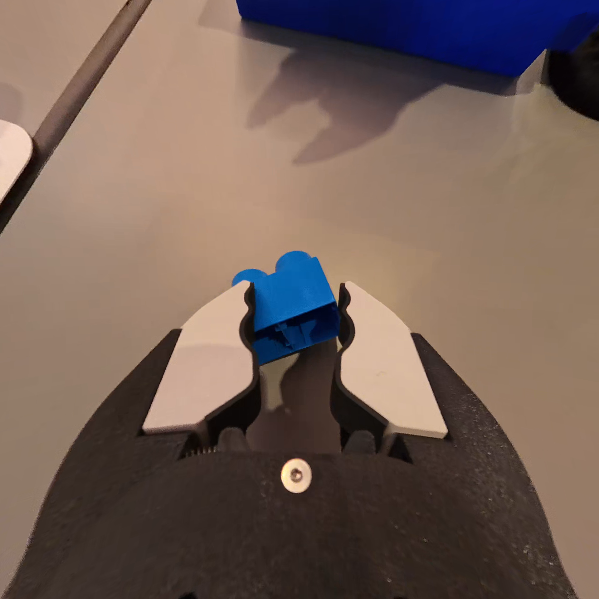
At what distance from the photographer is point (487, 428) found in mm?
63

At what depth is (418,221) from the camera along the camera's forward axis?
7.83 inches

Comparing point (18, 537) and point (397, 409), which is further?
point (18, 537)

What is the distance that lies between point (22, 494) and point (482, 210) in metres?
0.374

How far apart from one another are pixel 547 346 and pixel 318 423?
17.1 centimetres

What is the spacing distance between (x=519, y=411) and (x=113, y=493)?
0.735 feet

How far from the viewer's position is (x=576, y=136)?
216mm

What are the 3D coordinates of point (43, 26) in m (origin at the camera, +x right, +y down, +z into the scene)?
(-0.239, -0.254, 0.235)

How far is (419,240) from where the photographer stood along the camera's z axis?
195mm

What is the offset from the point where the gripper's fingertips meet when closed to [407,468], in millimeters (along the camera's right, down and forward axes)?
(23, 42, -94)

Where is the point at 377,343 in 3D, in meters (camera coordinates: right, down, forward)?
(0.027, 0.015, 0.088)

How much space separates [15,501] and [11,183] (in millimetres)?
224

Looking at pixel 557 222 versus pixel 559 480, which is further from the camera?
pixel 557 222

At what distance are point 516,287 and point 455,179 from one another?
9.8cm

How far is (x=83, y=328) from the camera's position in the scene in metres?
0.178

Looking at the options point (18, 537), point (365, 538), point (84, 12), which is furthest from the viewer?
point (84, 12)

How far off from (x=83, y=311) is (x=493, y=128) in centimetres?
36.1

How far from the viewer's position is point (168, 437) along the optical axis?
2.33 inches

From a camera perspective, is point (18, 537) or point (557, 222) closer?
point (18, 537)

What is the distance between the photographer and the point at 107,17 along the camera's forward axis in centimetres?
23.8

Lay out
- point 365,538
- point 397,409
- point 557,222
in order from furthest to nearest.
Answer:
1. point 557,222
2. point 397,409
3. point 365,538

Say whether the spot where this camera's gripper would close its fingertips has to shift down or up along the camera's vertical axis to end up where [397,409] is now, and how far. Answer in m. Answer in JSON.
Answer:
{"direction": "down", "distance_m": 0.037}

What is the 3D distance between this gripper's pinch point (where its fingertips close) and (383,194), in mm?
119

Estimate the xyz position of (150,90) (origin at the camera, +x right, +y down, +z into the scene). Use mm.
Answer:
(-131, -183, 221)

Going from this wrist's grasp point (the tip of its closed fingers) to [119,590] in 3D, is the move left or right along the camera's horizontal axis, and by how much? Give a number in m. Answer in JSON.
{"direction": "left", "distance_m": 0.025}

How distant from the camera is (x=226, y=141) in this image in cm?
21.2

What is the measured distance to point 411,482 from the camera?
0.160ft
